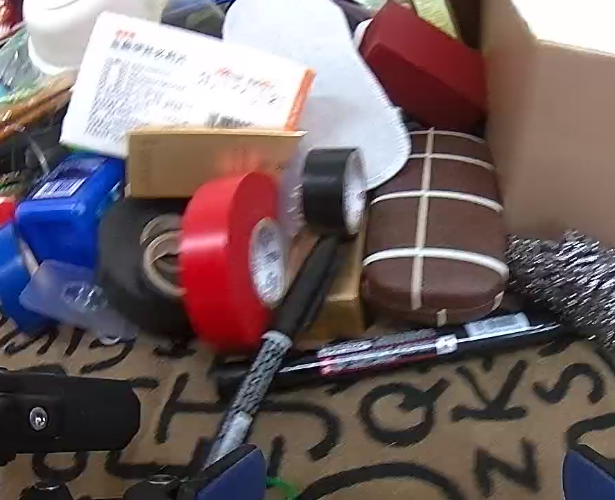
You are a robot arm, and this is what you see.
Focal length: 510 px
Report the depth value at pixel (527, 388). 0.190 m
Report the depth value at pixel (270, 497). 0.164 m
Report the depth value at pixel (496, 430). 0.176 m
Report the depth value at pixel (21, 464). 0.181 m
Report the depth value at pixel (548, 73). 0.181 m
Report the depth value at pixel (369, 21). 0.374 m
